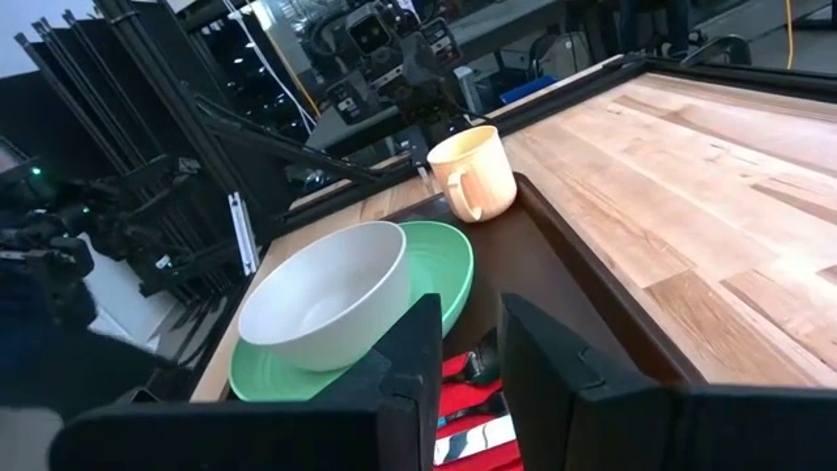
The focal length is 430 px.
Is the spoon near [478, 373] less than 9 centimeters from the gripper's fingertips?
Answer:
no
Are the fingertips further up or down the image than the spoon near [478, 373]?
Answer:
up
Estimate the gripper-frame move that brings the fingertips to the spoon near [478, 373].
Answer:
right 2.5 centimeters, down 14.0 centimeters and forward 15.0 centimeters
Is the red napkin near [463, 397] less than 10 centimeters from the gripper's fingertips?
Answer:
no
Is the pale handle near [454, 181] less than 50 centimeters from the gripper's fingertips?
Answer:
yes
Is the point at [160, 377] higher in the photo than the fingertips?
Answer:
no
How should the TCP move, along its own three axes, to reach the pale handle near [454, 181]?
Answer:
right 1.8 centimeters, down 4.6 centimeters and forward 33.7 centimeters
